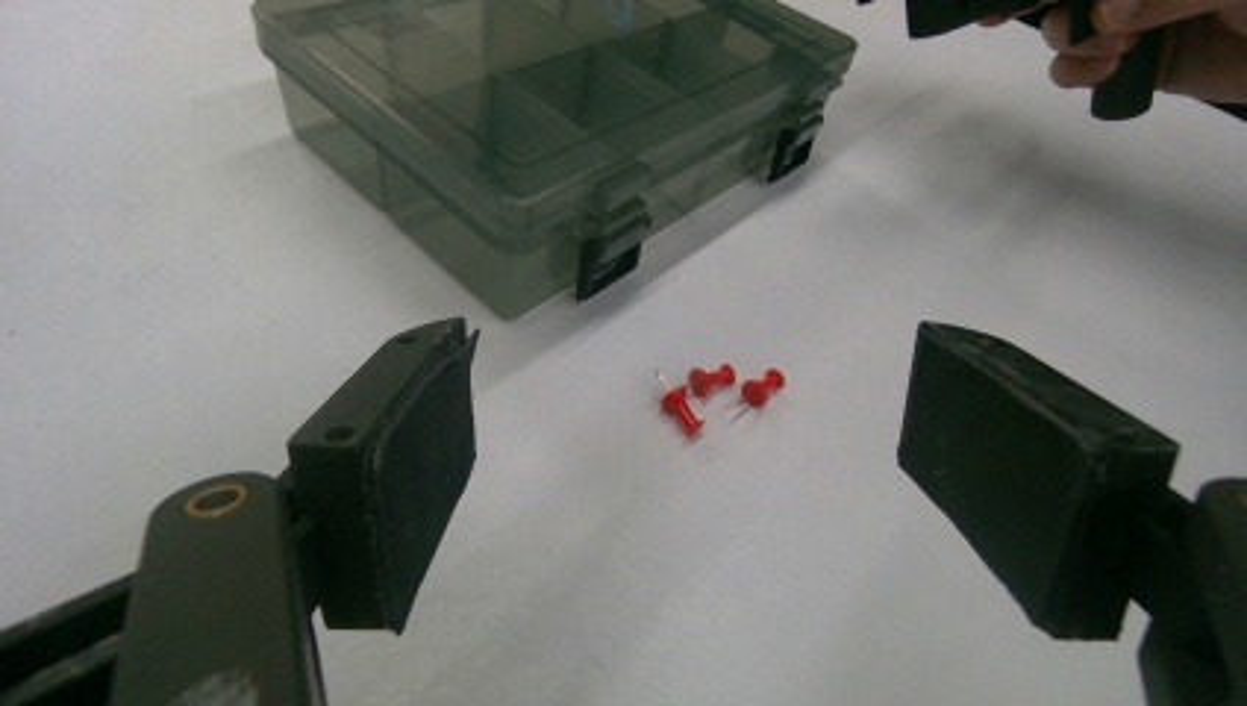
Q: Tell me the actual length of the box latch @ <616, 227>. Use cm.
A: 4.3 cm.
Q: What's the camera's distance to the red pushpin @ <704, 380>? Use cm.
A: 19.5 cm.
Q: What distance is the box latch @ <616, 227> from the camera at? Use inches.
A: 7.7 in.
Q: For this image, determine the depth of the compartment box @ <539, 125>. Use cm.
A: 19.7 cm.
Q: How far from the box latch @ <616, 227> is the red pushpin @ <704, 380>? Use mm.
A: 54 mm.
